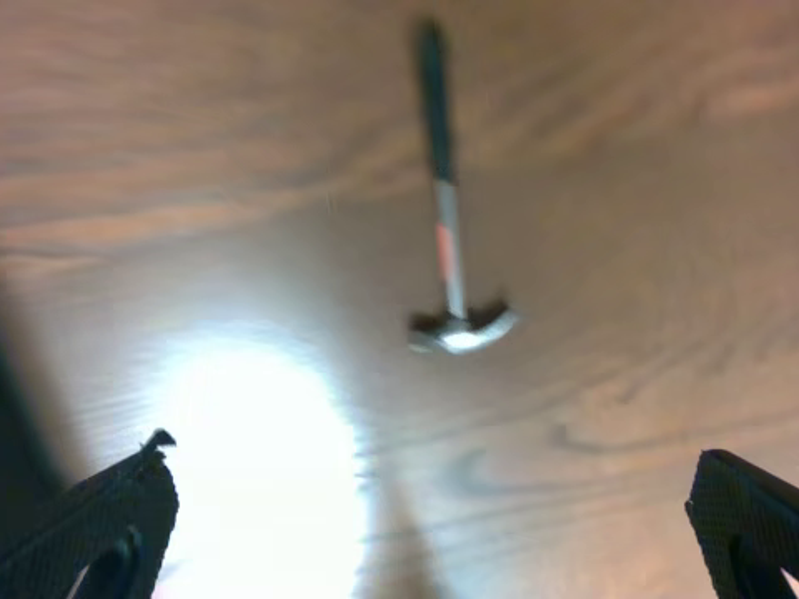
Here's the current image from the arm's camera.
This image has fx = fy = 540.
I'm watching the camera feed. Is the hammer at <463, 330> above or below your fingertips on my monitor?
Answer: Above
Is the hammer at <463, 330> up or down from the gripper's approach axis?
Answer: Down
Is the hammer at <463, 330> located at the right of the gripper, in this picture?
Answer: Yes
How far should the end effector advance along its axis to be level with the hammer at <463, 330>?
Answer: 22.0 cm
